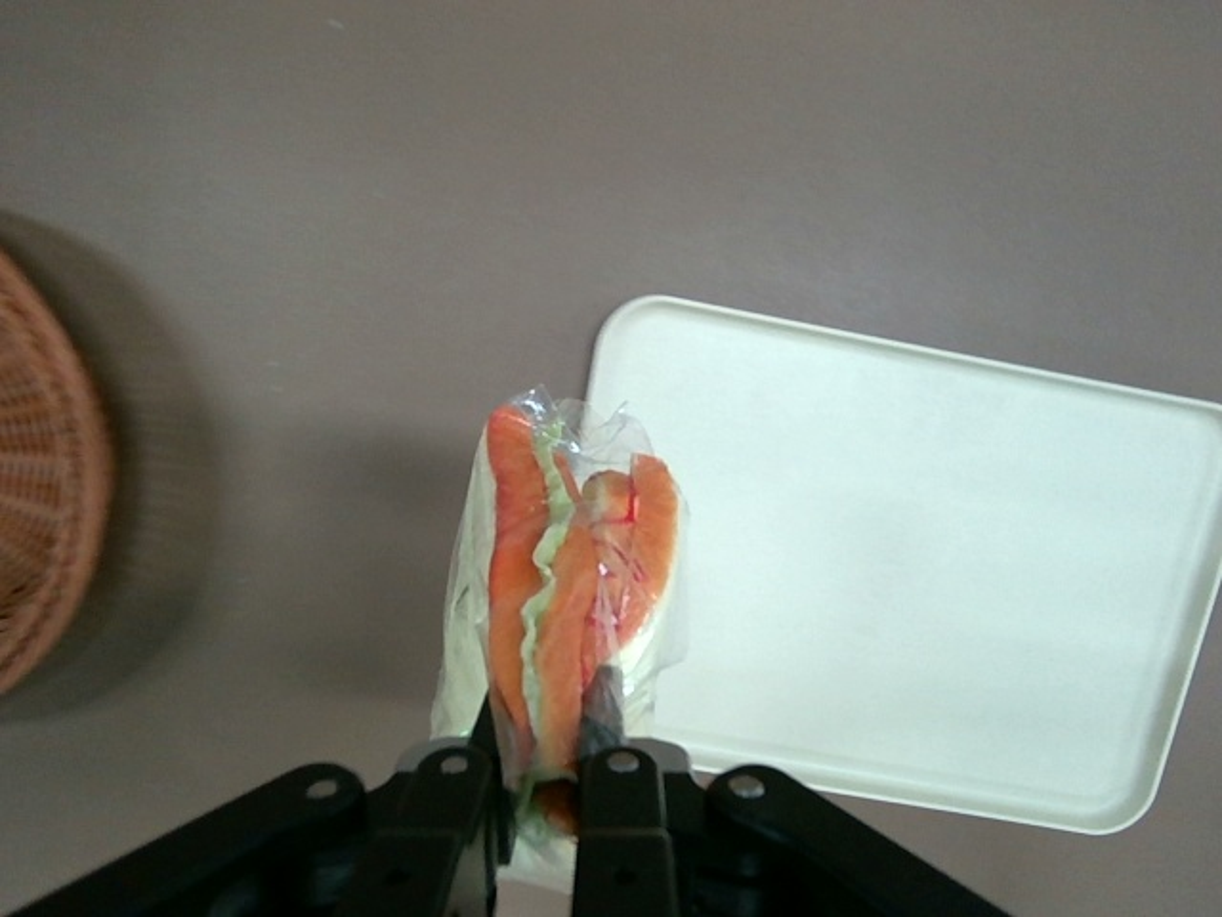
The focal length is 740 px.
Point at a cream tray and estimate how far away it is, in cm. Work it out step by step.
Position in the image: (917, 553)
Edges: (843, 793), (930, 351)
Size in the image = √((930 − 843)² + (793 − 351)²) = 450 px
Physical size ≈ 26.9 cm
Distance from the camera = focal length × physical size / size in the image = 740 × 26.9 / 450 = 44.2 cm
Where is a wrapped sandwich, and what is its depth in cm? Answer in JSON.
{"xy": [566, 581], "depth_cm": 14.8}
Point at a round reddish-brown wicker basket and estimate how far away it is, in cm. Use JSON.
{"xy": [37, 488], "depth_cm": 40.4}
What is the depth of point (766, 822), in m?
0.101
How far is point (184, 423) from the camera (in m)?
0.416
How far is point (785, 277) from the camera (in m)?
0.412
